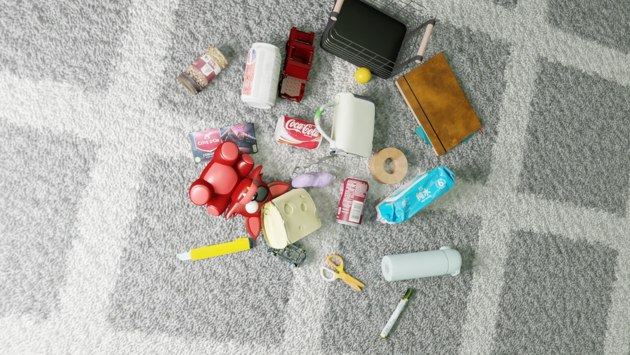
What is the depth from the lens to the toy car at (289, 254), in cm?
108.2
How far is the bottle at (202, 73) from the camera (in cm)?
102.2
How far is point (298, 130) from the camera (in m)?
1.045
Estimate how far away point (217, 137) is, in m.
1.044
